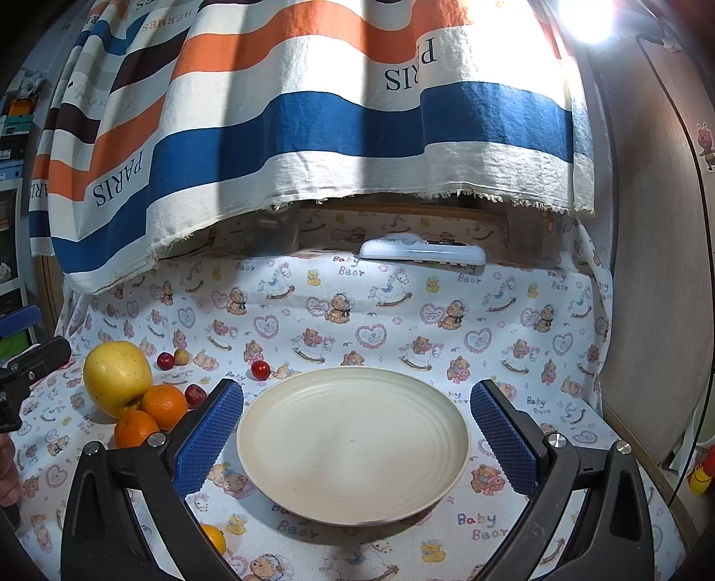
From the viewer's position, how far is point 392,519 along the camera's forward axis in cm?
12.4

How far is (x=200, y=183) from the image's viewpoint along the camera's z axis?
0.231m

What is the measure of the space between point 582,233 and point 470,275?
0.195 meters

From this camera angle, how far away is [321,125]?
0.716ft

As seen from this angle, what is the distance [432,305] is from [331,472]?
8.07 inches

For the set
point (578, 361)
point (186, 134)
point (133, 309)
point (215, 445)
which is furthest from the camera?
point (133, 309)

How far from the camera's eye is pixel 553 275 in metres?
0.280

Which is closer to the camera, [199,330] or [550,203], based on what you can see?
[550,203]

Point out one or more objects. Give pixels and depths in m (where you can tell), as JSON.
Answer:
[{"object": "oranges", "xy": [164, 406], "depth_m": 0.200}, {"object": "white remote", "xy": [422, 255], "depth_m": 0.286}, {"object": "wooden panel", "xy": [648, 267]}]

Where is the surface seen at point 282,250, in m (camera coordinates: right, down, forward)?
(-0.097, -0.066, 0.341)

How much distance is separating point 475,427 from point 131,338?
1.756 ft

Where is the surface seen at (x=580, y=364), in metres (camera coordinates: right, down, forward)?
(0.315, 0.090, 0.286)

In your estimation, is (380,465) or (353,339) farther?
(353,339)

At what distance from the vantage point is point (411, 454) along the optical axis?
20.5 cm

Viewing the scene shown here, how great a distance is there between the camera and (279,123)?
0.208 metres

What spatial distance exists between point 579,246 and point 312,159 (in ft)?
1.203

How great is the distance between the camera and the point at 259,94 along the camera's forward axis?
0.221 m

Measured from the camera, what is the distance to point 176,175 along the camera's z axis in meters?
0.209
